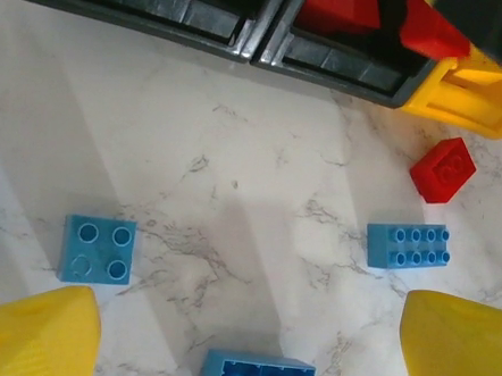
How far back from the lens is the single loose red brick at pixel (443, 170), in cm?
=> Its depth is about 34.0 centimetres.
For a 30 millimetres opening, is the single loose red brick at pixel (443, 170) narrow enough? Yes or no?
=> No
